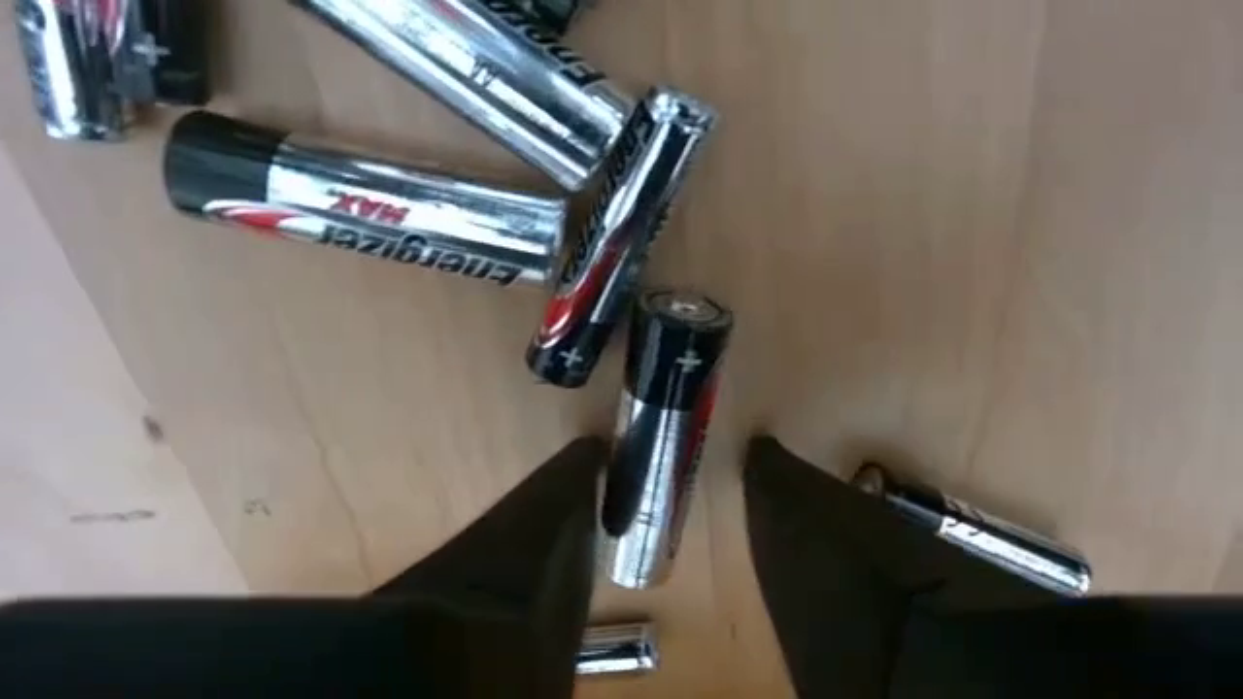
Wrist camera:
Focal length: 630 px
If the thinner battery at (680, 323) marks the destination, how far should the silver cylindrical battery at (995, 540) travel left/right, up/down and forward/back as the camera sees it? Measure in m.
0.053 metres left, then 0.034 metres up, then 0.021 metres back
Looking at the gripper camera image, is the thinner battery at (680, 323) wider than 0.026 metres?
no
